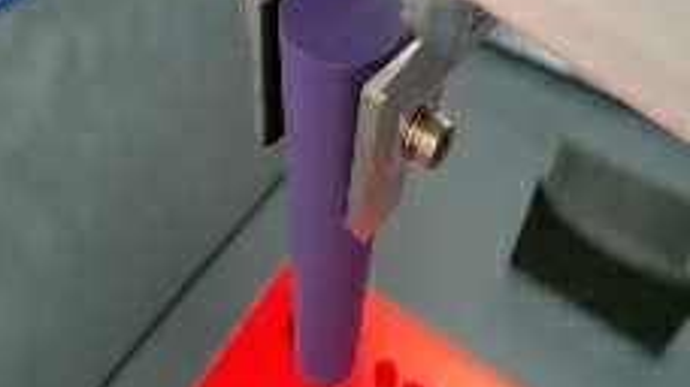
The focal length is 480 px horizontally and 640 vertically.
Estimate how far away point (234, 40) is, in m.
0.442
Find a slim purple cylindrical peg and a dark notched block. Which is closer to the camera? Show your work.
Slim purple cylindrical peg: at (337, 25), depth ≈ 12.5 cm
Dark notched block: at (585, 234), depth ≈ 34.9 cm
Depths: 12.5 < 34.9
Closer to the camera: slim purple cylindrical peg
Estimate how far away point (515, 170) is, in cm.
46.6
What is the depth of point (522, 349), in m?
0.370
